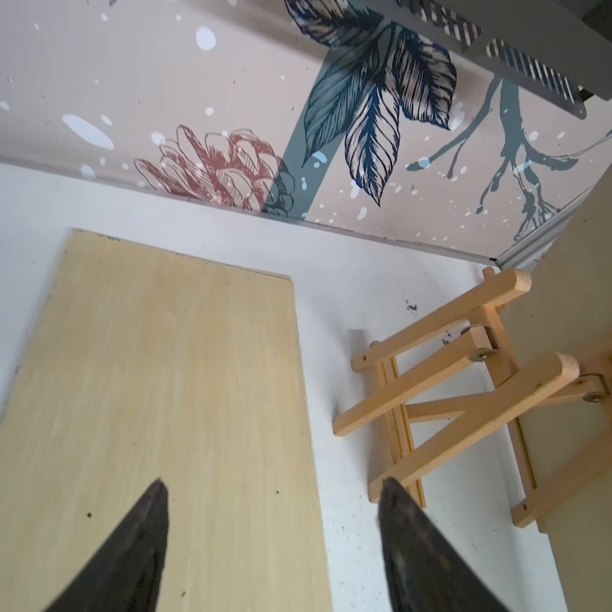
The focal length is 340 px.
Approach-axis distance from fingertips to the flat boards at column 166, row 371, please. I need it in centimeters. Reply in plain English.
For the fingertips to be even with the flat boards at column 166, row 371, the arm must advance 24 cm.
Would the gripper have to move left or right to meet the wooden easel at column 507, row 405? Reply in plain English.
To bring the tool in line with the wooden easel at column 507, row 405, nudge it right.
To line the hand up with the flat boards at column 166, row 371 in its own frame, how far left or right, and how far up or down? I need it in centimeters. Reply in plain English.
Aligning the claw with the flat boards at column 166, row 371 in gripper coordinates takes 12 cm to the left and 15 cm down.
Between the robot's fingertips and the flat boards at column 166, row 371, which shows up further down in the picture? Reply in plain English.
The robot's fingertips are further down in the picture.
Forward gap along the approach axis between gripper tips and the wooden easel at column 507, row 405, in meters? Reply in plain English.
Projected onto the approach axis, the distance from the fingertips to the wooden easel at column 507, row 405 comes to 0.13 m.
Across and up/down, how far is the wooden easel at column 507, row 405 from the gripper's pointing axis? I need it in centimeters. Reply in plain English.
To line the gripper up with the wooden easel at column 507, row 405 in its own frame, it should move 17 cm to the right and 9 cm down.
